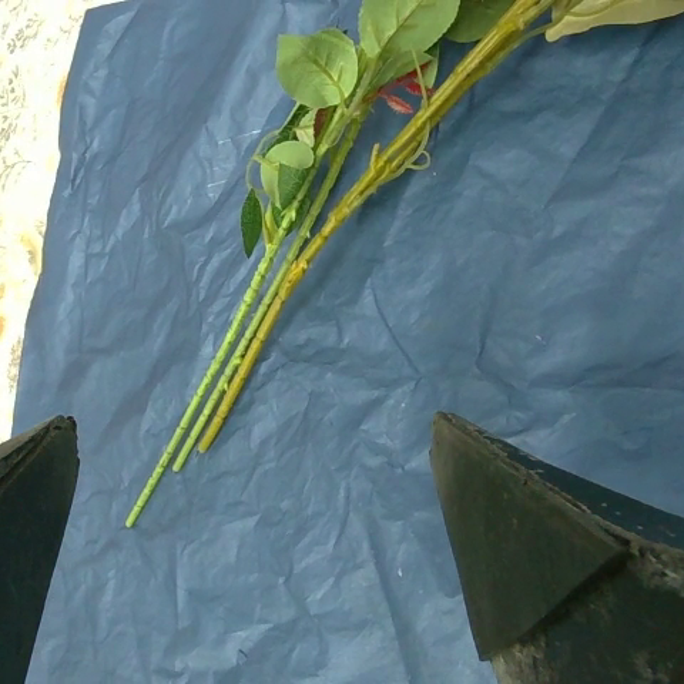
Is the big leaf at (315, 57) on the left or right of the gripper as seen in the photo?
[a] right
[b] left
[a] right

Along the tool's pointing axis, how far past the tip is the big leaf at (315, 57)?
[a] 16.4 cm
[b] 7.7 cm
[a] 16.4 cm

